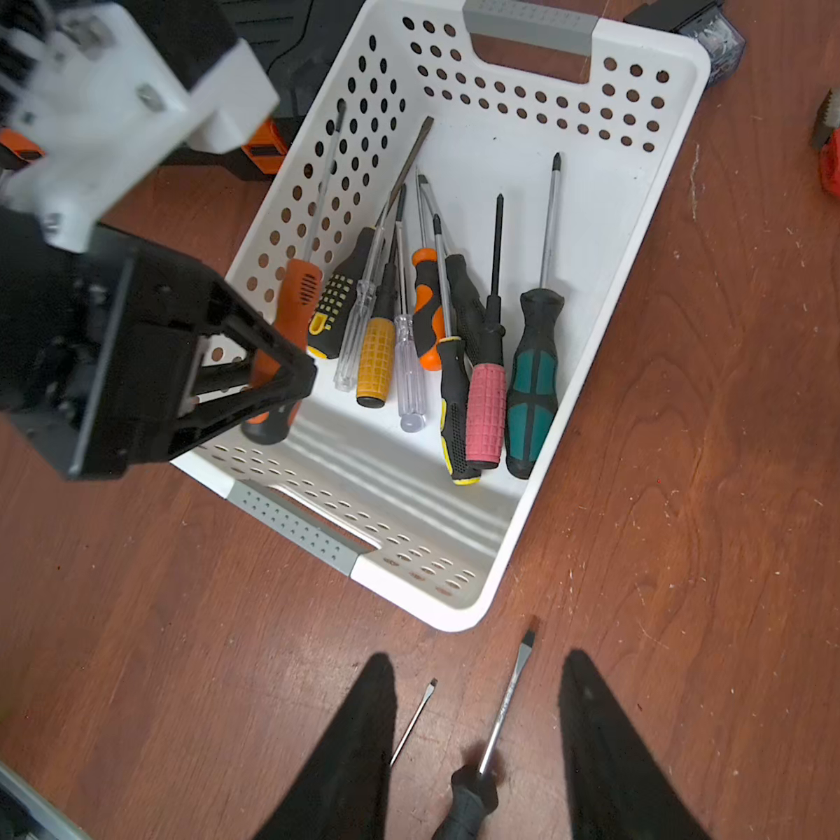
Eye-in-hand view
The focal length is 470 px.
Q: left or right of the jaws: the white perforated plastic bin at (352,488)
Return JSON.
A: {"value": "left"}
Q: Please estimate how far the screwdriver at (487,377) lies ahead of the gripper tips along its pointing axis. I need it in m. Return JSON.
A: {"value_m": 0.187}
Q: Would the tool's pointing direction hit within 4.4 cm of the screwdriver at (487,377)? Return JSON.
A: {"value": true}
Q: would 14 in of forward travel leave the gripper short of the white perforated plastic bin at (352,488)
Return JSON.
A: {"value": false}
